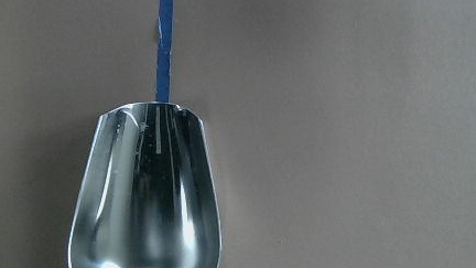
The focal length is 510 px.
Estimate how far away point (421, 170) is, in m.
0.367
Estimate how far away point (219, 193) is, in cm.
36.9
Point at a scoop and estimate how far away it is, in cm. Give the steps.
Position in the image: (144, 246)
Edges: (71, 236), (217, 265)
Apparent span = sqrt((217 - 71)^2 + (265 - 236)^2) = 149 px
Actual span: about 9.7 cm
Distance from the camera = focal length * actual span / apparent span = 510 * 9.7 / 149 = 33.2 cm
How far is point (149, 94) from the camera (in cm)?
36.9
